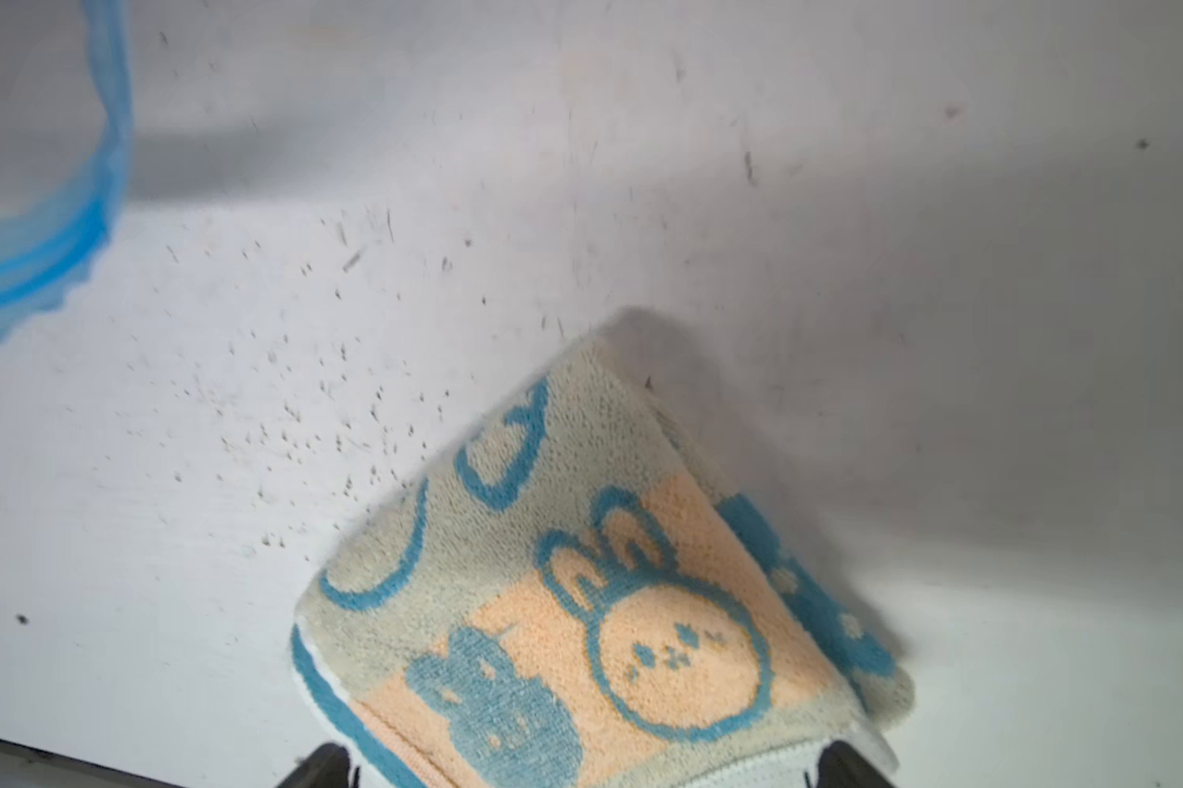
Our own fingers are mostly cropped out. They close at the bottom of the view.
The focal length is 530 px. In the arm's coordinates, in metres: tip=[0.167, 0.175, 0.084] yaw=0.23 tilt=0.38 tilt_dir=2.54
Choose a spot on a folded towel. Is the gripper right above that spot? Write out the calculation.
Folded towel: pixel (593, 623)
Going straight down, the gripper lands at: (636, 634)
Error right in the image ≈ -0.012 m
Error up in the image ≈ 0.001 m
Image right, in the arm's axes = (cos(yaw), sin(yaw)) = (cos(0.23), sin(0.23)) = (0.974, 0.228)
Image up, in the arm's axes = (-sin(yaw), cos(yaw)) = (-0.228, 0.974)
Move = error right · image right + error up · image up = -0.012 · (0.974, 0.228) + 0.001 · (-0.228, 0.974) = (-0.012, -0.002) m
Goal = tip + move = (0.167, 0.175) + (-0.012, -0.002) = (0.155, 0.173) m
Length of the move = √((-0.012)² + (-0.002)²) = 0.012 m
Lined up (within 0.02 m)? 0.012 < 0.02, so yes
